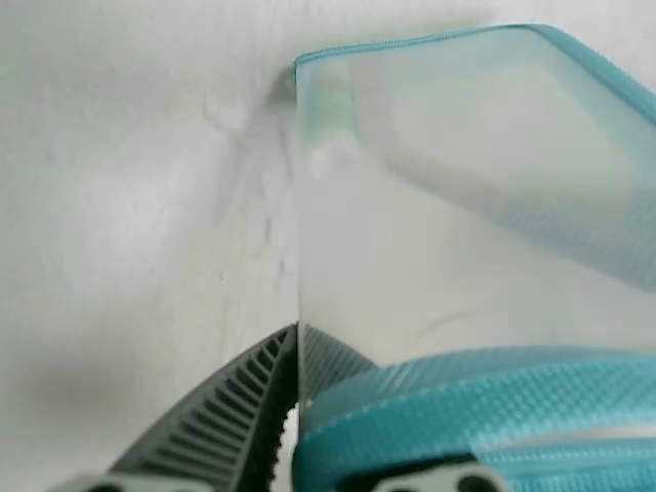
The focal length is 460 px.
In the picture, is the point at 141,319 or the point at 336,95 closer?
the point at 336,95

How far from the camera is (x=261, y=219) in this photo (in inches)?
9.86

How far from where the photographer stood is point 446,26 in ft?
0.754

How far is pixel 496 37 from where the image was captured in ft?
0.696

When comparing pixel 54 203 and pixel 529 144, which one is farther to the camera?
pixel 54 203

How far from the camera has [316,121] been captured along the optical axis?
7.83 inches

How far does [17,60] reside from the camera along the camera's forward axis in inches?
9.27

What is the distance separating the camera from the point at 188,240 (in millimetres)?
253

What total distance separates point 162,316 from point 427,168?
16.7cm

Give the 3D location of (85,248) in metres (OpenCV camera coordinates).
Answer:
(-0.132, 0.000, 0.255)

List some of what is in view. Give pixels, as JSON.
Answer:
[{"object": "pouch", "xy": [462, 205]}]

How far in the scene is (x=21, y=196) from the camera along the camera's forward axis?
249mm

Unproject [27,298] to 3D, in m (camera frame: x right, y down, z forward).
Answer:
(-0.169, 0.028, 0.261)

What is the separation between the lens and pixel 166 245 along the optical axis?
0.833ft

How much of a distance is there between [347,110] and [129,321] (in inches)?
6.68

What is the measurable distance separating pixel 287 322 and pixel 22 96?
0.182 metres

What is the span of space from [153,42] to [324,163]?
0.112 meters

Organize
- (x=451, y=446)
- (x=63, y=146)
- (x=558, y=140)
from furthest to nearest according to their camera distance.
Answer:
(x=63, y=146), (x=558, y=140), (x=451, y=446)
